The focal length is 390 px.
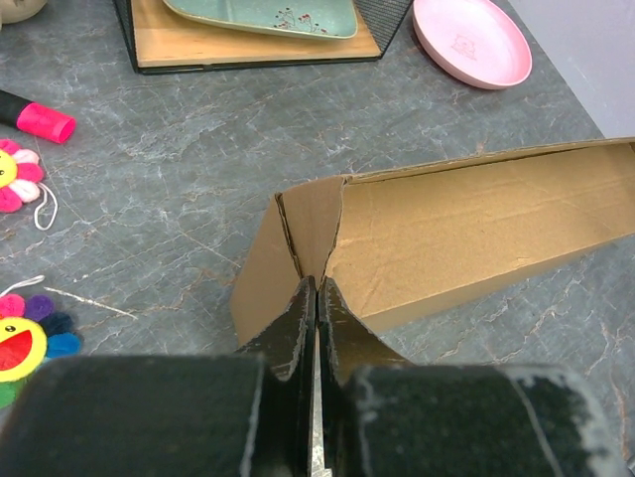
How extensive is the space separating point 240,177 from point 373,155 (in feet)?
0.503

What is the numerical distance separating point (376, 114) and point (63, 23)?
33.3 centimetres

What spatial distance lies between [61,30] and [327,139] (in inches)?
10.93

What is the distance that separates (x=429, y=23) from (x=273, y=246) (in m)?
0.524

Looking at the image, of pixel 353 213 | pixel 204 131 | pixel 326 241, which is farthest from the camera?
pixel 204 131

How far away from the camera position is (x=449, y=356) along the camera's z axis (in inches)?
14.34

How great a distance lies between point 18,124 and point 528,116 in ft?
1.987

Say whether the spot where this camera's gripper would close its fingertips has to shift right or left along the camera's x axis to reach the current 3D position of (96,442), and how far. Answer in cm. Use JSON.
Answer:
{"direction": "left", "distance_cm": 1.6}

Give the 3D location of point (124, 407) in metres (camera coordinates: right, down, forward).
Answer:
(-0.017, 0.014, 0.032)

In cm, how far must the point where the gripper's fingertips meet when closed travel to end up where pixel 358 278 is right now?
2.1

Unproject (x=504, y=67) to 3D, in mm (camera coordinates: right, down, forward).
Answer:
(270, -257, 573)

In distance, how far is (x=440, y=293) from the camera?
17.3cm

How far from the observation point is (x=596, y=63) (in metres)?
0.620

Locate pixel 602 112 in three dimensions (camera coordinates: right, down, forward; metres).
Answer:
(0.454, -0.206, 0.624)

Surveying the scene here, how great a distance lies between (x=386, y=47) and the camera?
1.581 ft

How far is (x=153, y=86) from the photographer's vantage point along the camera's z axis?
0.377 metres

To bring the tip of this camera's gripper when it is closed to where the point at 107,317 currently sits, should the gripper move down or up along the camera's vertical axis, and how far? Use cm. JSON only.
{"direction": "down", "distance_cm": 3.9}

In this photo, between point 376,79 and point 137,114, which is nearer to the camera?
point 137,114

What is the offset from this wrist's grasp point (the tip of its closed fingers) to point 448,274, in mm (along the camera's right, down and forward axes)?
(59, -3, 28)

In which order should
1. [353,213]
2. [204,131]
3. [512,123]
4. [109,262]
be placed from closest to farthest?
[353,213] < [109,262] < [204,131] < [512,123]

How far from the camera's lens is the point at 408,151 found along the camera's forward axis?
454 millimetres

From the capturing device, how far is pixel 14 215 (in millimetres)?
292

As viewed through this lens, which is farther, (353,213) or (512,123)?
(512,123)

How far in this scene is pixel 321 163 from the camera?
40.6 centimetres

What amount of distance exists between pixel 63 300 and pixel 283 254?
20.6cm

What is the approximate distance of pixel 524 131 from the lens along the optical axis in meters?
0.544

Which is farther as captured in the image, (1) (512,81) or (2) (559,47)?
(2) (559,47)
